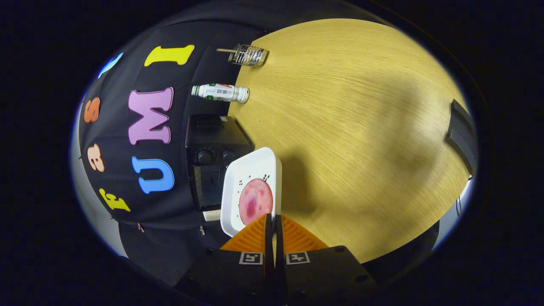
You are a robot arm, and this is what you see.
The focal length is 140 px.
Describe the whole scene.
A wide, round view shows a light wood-grain tabletop with a few items along its left side, including a white bottle, a wire object and a white tray. Beyond them is black fabric with big colourful letters on it. An orange and black gripper reaches in from the bottom, over the edge of the tray.
What's the camera's distance to the white plastic bottle at (220, 92) in inches?
14.4 inches
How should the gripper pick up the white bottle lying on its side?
Close the fingers gently across the middle of its body, from one side to the other, so it doesn't roll away.
how far away is the point at (208, 159) from the camera in this shot
Report lengths in inches.
12.6 inches
Compute the depth of the light wood-grain table at (352, 127) in camera coordinates. Report lengths in inches.
6.7 inches
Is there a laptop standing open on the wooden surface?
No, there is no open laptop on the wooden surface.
